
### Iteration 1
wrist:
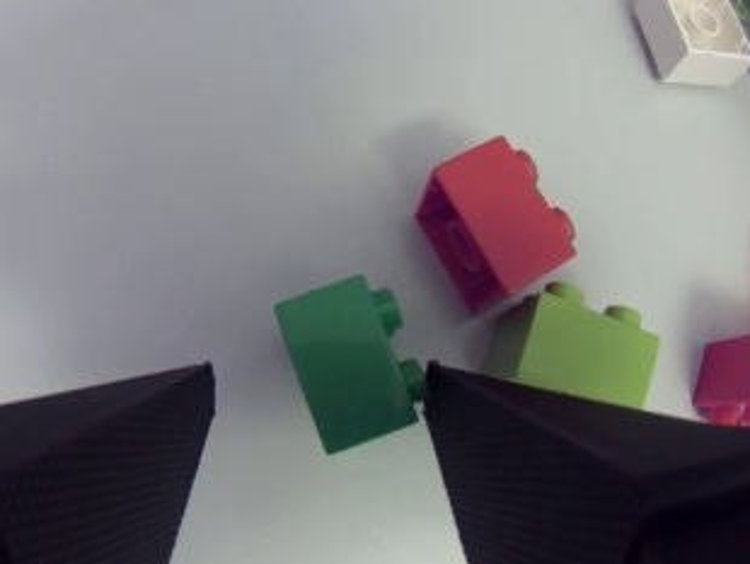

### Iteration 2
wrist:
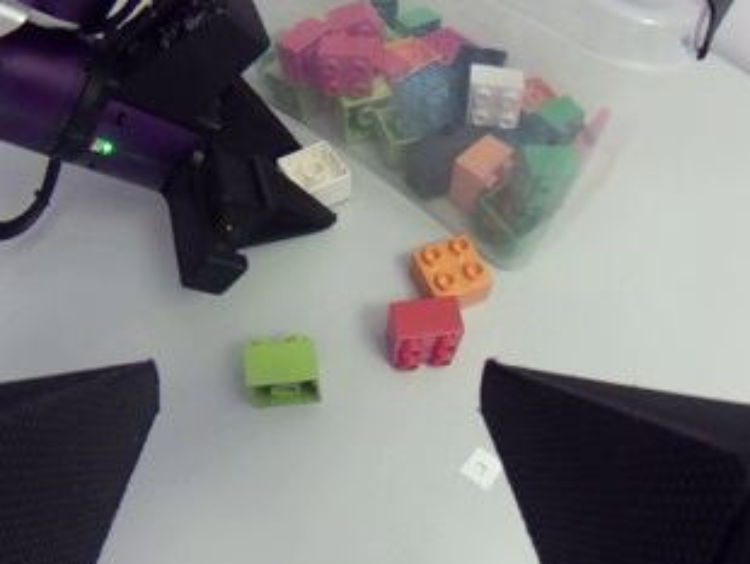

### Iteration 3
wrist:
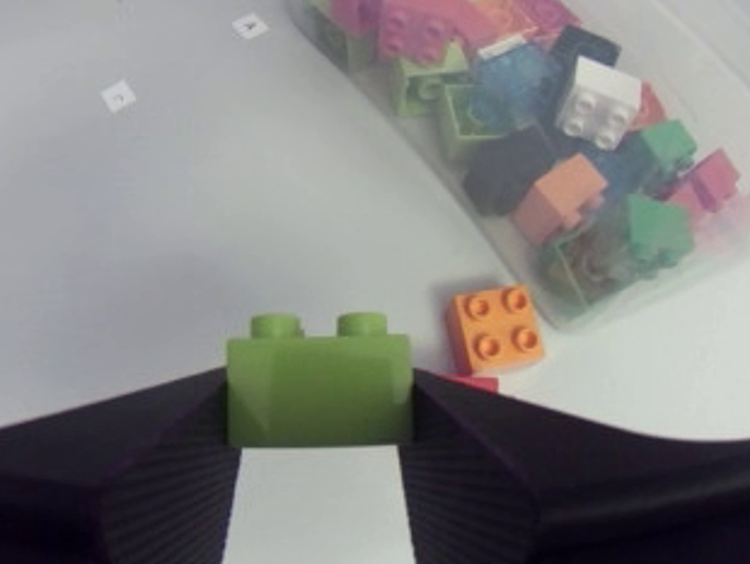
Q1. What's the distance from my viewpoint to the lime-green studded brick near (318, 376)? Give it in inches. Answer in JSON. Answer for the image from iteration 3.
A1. {"value_in": 3.5}

